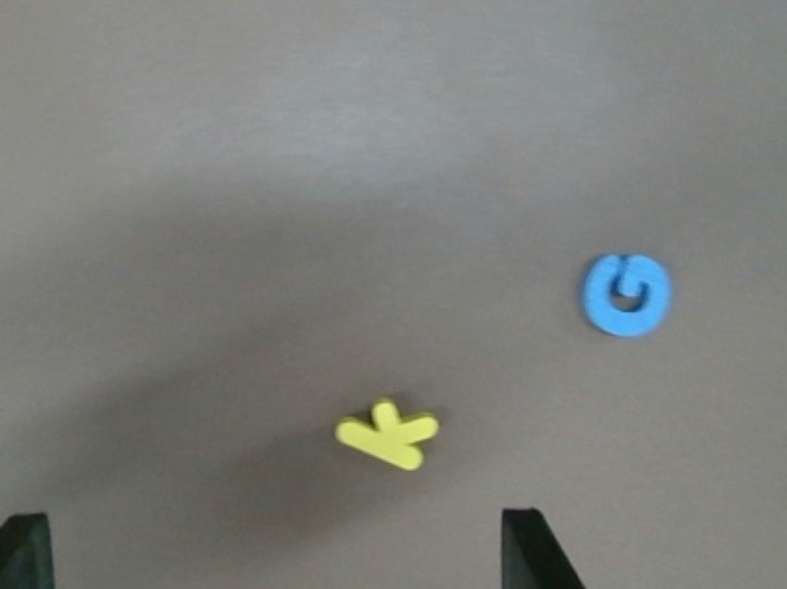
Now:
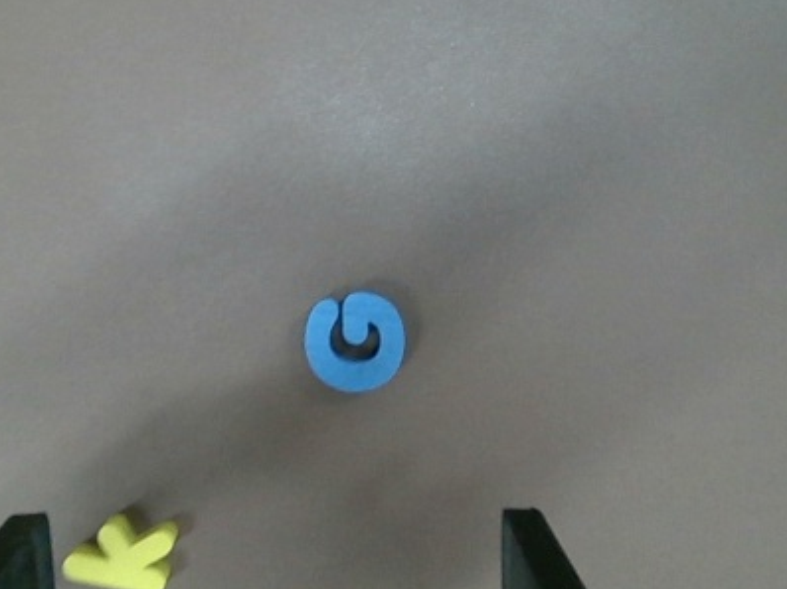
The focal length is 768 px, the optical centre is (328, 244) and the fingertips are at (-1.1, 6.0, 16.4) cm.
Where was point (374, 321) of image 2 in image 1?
[647, 281]
